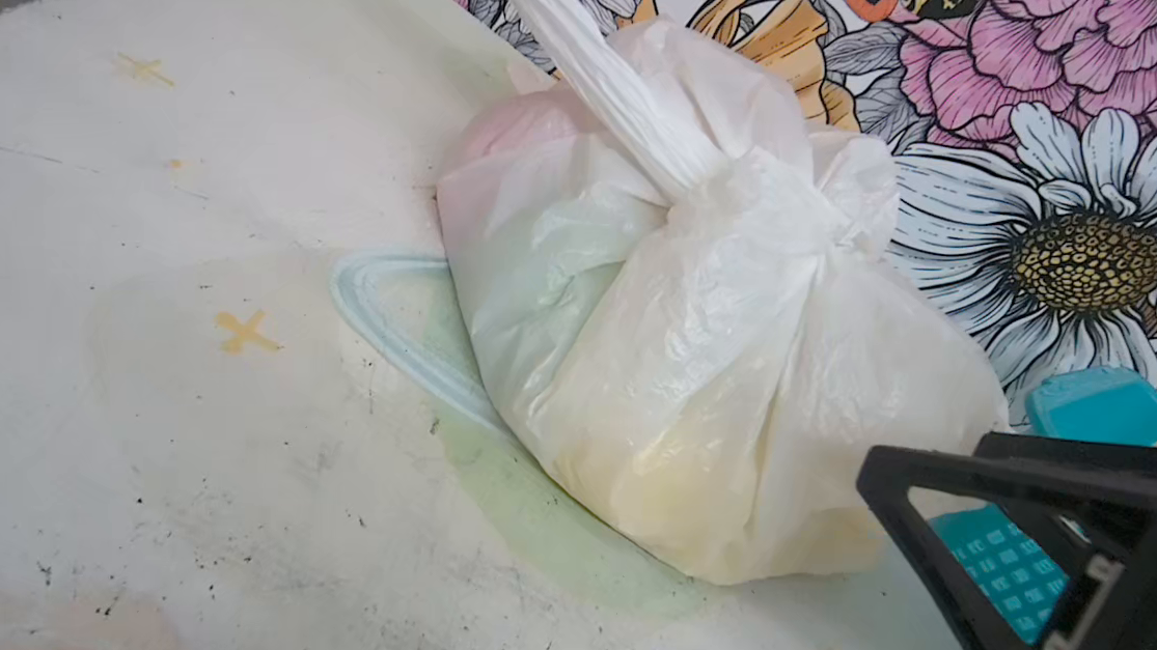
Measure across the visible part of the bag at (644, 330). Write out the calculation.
Actual span ≈ 18.3 cm
Endpoints: (550, 475), (796, 100)
Apparent span = √((796 - 550)² + (475 - 100)²) = 448 px
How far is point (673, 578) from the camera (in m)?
0.310
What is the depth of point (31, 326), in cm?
22.5
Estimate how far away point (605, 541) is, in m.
0.301
